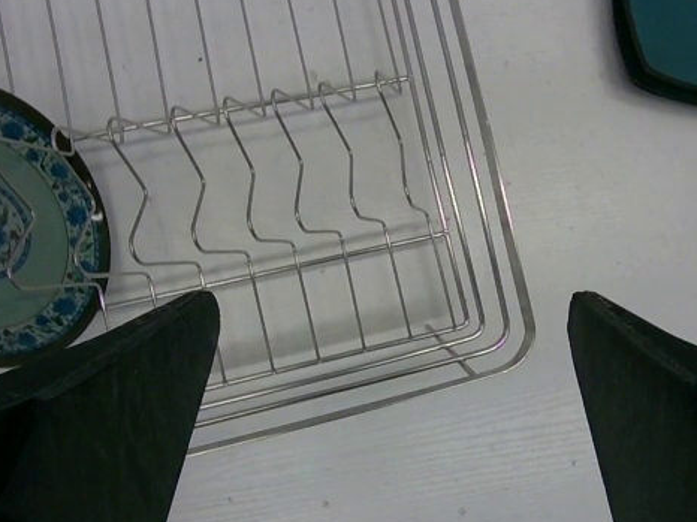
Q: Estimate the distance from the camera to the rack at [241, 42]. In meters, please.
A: 0.405 m
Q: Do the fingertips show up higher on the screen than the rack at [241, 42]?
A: no
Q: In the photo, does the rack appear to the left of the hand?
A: yes
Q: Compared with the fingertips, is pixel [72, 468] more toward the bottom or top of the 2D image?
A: bottom
